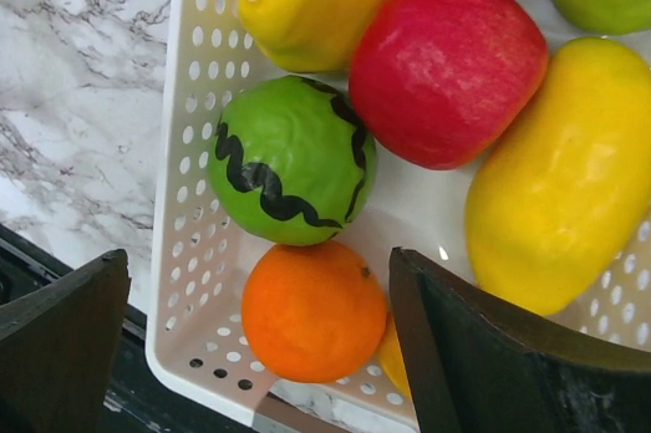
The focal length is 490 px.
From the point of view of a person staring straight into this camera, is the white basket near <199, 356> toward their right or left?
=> Right.
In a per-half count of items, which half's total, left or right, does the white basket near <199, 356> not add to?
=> Right.
